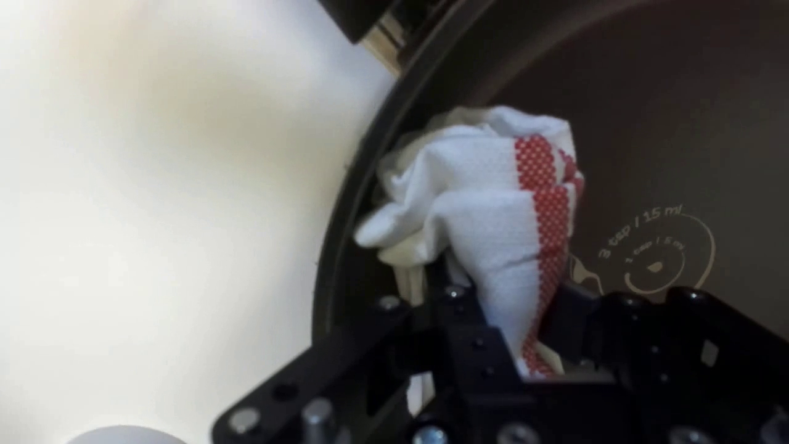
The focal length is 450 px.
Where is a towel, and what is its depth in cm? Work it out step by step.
Pixel: (493, 203)
Edges: (360, 224), (567, 248)
Apparent span = sqrt((567 - 360)^2 + (248 - 224)^2) = 208 px
Physical span: about 6.5 cm
Distance from the camera = focal length * physical span / apparent span = 450 * 6.5 / 208 = 14.1 cm
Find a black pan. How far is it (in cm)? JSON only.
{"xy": [647, 135], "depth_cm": 20.1}
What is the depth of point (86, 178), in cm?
18.3
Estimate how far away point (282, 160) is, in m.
0.187
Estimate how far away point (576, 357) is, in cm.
10.5
